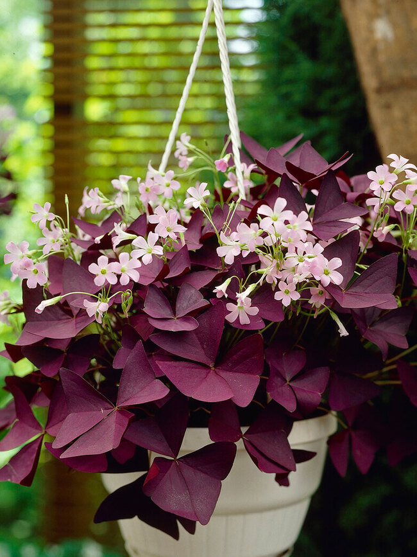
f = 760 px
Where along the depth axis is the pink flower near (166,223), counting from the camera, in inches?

21.2

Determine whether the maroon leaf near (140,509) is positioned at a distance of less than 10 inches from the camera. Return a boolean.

false

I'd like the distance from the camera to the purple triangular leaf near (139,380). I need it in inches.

19.9

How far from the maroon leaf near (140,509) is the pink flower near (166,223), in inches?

7.9

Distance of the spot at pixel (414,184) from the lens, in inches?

22.2

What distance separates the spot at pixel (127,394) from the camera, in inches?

19.8

